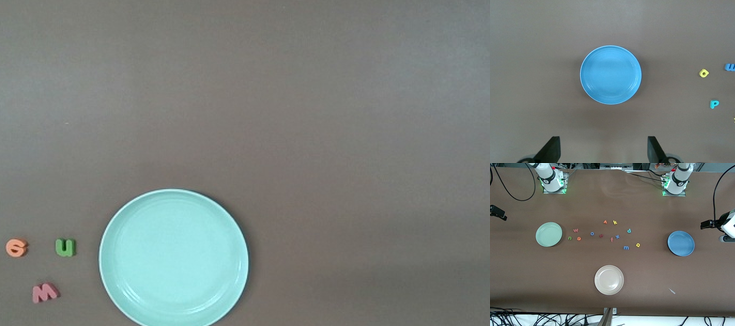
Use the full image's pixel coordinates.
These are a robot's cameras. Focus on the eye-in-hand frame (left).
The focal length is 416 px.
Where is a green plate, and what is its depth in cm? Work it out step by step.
Pixel: (176, 261)
Edge pixels: (99, 261), (248, 261)
Size in the image = 248 − 99 = 149 px
True size ≈ 19.9 cm
Depth = focal length × true size / size in the image = 416 × 19.9 / 149 = 55.6 cm
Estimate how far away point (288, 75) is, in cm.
52.8
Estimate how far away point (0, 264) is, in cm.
58.6
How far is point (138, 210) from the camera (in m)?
0.551
